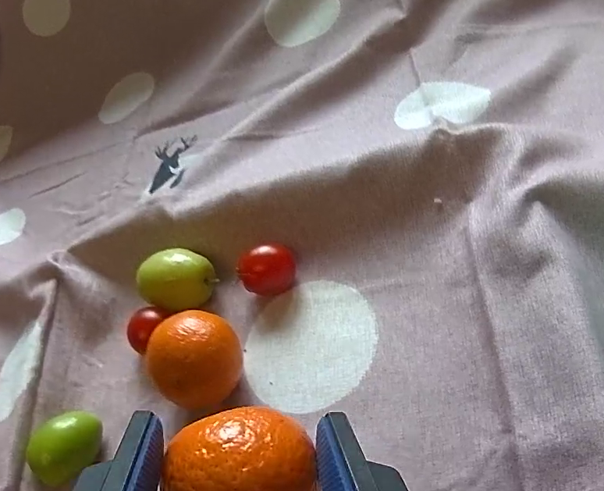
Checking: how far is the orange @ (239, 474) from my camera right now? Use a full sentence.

The camera sees the orange @ (239, 474) at a depth of 9.6 centimeters.

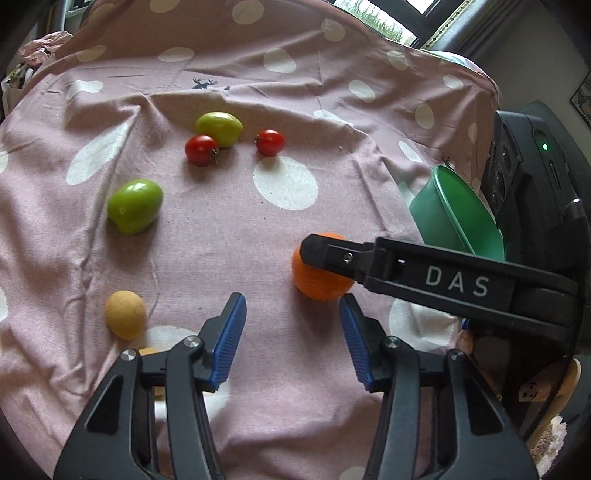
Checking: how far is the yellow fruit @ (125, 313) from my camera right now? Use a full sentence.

The camera sees the yellow fruit @ (125, 313) at a depth of 8.9 centimeters.

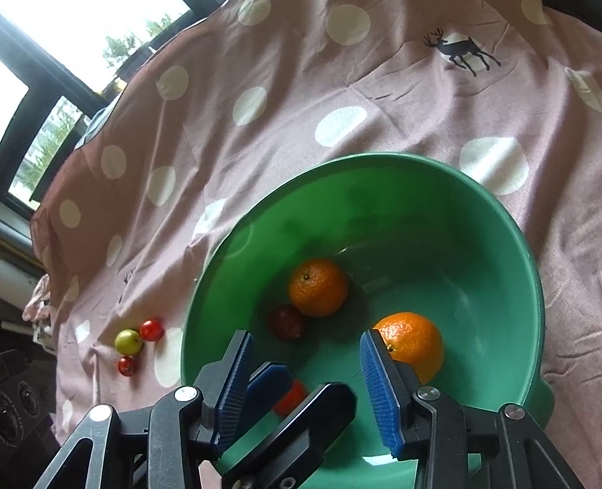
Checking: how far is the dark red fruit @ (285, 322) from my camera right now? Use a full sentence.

The camera sees the dark red fruit @ (285, 322) at a depth of 21.5 centimeters.

